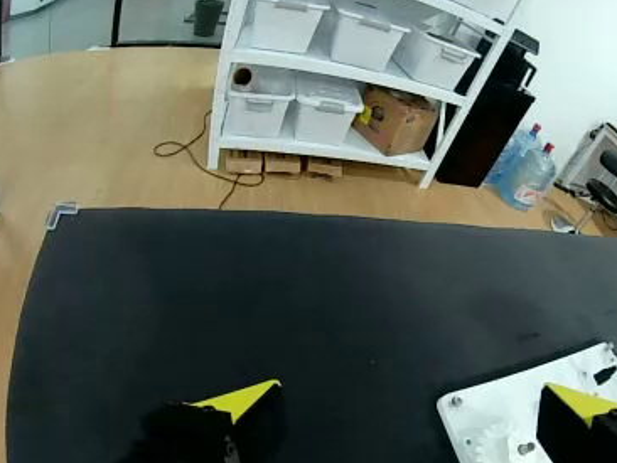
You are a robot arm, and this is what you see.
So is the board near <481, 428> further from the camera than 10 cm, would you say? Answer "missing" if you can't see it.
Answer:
Yes
